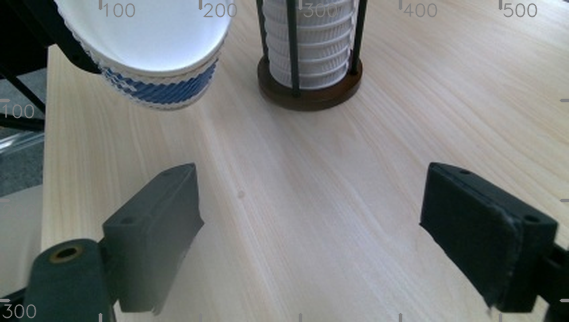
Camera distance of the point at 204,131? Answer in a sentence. The point at 204,131 sits about 10.8 inches away.
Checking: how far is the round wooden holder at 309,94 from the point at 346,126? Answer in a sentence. I'd say 1.8 inches.
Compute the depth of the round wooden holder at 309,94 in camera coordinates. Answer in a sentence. I'd estimate 10.7 inches.
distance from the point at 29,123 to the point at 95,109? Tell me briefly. Somewhere around 48.2 inches.
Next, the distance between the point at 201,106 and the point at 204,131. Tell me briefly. Approximately 1.4 inches.
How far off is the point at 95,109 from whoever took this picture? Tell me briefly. 12.0 inches from the camera.
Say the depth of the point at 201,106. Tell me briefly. Roughly 11.6 inches from the viewpoint.
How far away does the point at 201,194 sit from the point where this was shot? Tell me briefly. Somewhere near 9.2 inches.
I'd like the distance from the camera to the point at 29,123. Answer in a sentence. It's about 46.6 inches away.
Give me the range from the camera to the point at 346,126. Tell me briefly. Depth: 10.4 inches.
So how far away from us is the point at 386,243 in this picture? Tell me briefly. Looks like 7.9 inches.
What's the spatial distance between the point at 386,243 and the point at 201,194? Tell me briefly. 5.7 inches or so.
